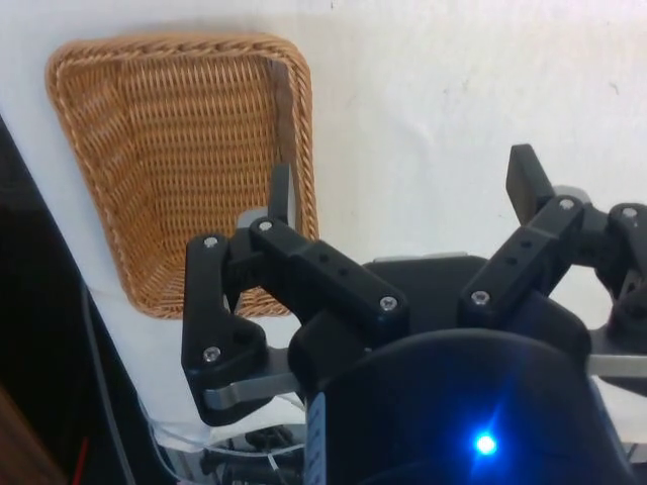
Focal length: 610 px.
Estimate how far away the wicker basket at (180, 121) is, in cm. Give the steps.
Real span ≈ 20.1 cm
Opposite edges: (91, 193), (311, 108)
Span in the image = sqrt((311 - 91)^2 + (193 - 108)^2) = 236 px
Depth = focal length * real span / span in the image = 610 * 20.1 / 236 = 52.0 cm
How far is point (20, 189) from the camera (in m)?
1.433
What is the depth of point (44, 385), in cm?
126.7
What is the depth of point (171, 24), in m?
0.483
